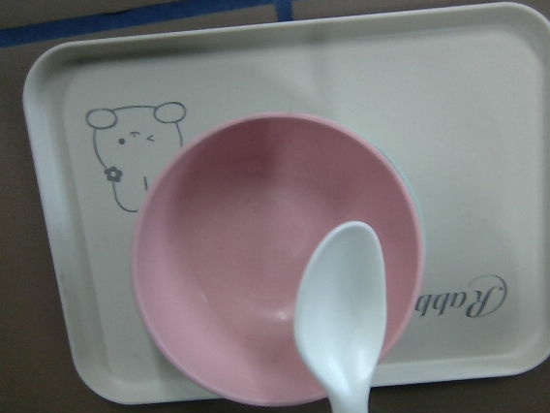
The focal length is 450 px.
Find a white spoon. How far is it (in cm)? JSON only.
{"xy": [341, 311], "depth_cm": 17.6}
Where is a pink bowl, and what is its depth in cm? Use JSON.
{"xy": [235, 215], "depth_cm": 25.3}
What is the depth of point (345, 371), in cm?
16.2
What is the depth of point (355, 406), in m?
0.155
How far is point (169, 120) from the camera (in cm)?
26.7
